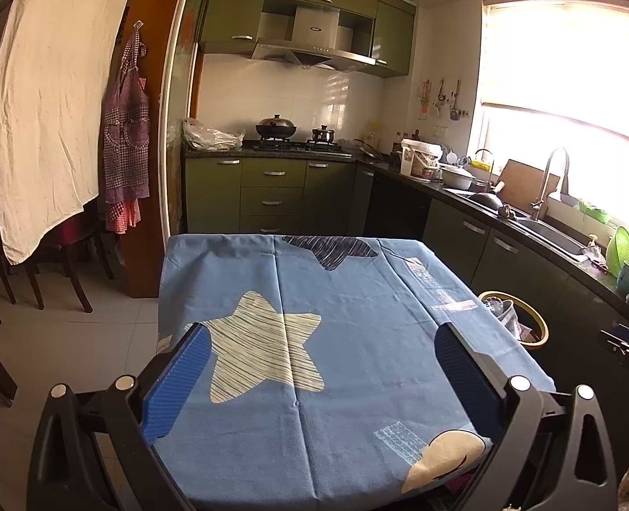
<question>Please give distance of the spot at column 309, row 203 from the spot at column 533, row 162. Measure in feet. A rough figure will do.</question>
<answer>5</answer>
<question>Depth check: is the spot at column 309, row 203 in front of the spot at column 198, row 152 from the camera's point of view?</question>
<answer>no</answer>
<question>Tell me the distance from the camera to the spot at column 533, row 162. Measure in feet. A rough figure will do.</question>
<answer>4</answer>
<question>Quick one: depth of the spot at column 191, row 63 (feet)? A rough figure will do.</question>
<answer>5</answer>
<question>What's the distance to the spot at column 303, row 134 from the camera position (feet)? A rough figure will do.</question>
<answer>8</answer>
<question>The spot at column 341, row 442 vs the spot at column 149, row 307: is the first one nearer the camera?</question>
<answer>yes</answer>
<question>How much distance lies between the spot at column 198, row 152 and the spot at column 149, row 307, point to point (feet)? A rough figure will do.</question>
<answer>3</answer>
